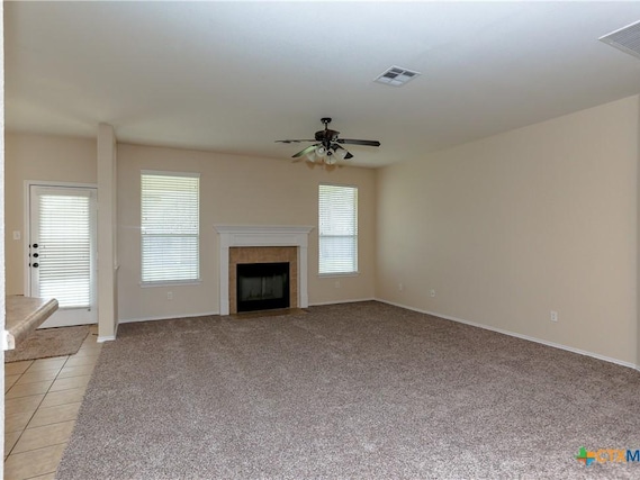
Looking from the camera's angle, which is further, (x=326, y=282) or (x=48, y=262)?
(x=326, y=282)

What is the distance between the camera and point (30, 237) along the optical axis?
5.24m

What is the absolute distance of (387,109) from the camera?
14.0ft

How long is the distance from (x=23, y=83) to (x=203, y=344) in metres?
3.21

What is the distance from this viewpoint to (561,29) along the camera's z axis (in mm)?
2681

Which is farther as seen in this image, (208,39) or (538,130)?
(538,130)

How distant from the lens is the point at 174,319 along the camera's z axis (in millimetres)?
5923

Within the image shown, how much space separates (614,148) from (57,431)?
5.57 meters

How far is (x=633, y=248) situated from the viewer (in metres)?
3.94

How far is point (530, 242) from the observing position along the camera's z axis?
16.1 ft

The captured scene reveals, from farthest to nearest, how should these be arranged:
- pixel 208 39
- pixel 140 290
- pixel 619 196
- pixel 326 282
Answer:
1. pixel 326 282
2. pixel 140 290
3. pixel 619 196
4. pixel 208 39

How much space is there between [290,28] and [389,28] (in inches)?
26.5

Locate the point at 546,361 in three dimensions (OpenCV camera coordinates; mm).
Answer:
(2354, 1266, 4066)

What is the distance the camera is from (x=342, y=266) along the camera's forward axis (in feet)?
24.9

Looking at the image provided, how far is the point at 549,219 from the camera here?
4.68 m

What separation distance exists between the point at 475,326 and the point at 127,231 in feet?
17.5

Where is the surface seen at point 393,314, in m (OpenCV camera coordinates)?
(1.21, 1.24, 6.44)

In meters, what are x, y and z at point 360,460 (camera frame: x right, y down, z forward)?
(0.24, 1.30, 2.28)

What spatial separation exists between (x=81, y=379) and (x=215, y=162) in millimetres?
3857

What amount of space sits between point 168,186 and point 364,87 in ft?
12.4

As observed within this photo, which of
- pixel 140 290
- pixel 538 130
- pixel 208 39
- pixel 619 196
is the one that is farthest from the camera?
pixel 140 290

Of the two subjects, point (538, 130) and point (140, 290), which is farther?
point (140, 290)

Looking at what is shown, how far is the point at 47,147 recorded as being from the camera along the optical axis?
210 inches
